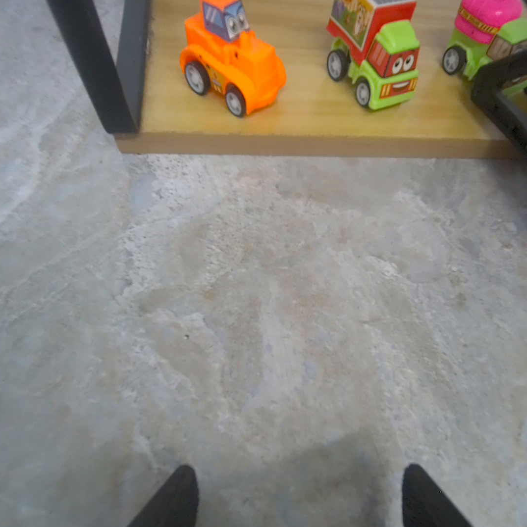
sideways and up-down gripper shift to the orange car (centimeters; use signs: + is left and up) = [2.8, 10.7]
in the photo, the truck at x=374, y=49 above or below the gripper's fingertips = above
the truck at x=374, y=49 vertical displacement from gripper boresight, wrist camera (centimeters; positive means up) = 11.3
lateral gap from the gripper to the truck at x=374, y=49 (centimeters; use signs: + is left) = -3.7
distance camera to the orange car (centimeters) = 14.4
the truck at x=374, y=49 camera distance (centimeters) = 15.4
